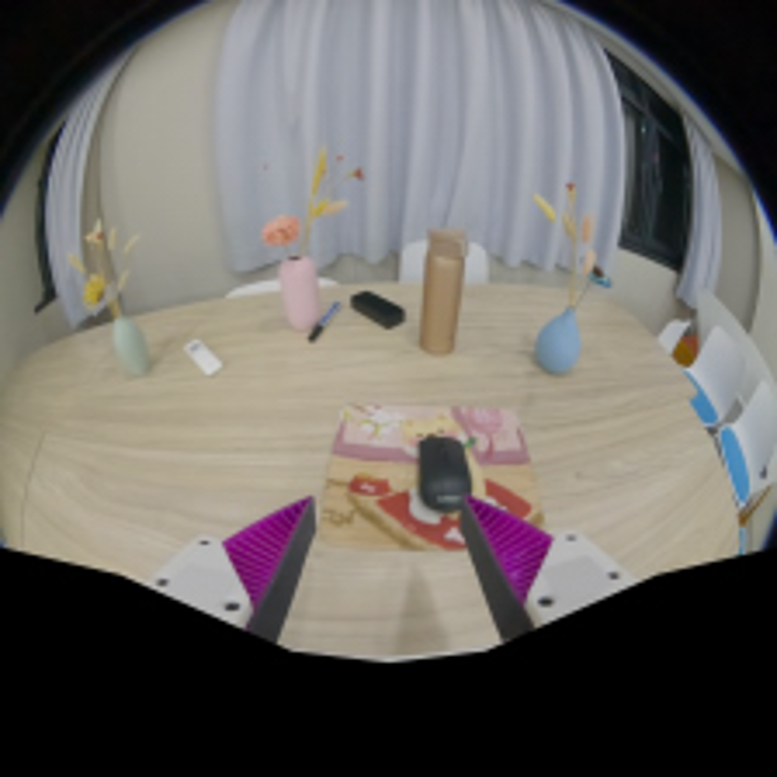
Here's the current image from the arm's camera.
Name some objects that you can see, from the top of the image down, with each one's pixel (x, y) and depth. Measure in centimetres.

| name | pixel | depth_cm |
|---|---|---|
| orange flower | [282, 230] | 41.1 |
| brown bottle | [445, 248] | 40.0 |
| white chair | [411, 272] | 103.7 |
| pink vase | [296, 275] | 49.2 |
| black rectangular case | [379, 310] | 58.8 |
| blue vase | [556, 348] | 45.3 |
| white remote control | [195, 348] | 52.4 |
| black computer mouse | [445, 480] | 30.9 |
| colorful mouse pad | [369, 497] | 32.9 |

